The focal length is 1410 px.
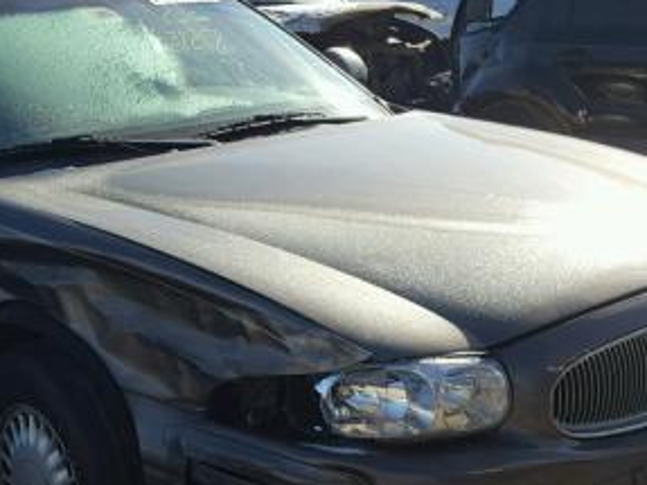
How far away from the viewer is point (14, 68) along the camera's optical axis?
13.3 ft

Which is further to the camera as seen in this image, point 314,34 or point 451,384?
point 314,34

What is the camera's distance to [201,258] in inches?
124

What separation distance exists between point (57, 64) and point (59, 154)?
16.4 inches

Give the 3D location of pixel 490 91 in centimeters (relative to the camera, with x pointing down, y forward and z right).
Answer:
(-80, 760, 87)

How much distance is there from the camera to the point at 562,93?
7324 mm

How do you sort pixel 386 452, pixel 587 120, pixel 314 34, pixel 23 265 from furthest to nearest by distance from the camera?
pixel 314 34 → pixel 587 120 → pixel 23 265 → pixel 386 452

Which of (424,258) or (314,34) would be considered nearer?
(424,258)

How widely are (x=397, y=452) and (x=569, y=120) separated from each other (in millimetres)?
4657

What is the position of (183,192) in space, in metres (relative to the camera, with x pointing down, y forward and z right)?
(-0.13, 3.58, -0.35)

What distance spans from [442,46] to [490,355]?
24.2ft

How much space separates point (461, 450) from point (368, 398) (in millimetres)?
215

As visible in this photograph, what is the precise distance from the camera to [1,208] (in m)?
3.51

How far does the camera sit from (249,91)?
4493 mm

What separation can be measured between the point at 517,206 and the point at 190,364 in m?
1.05

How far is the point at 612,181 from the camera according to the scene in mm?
3969

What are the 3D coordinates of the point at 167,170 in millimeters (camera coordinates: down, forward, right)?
(-194, 3774, -417)

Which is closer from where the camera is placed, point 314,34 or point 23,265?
point 23,265

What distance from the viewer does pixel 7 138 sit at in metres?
3.86

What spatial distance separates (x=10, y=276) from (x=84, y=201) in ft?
0.87

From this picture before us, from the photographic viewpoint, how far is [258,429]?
9.67ft

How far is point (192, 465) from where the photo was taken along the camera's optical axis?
9.82 ft

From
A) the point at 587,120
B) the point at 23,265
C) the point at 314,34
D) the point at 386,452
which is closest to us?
the point at 386,452
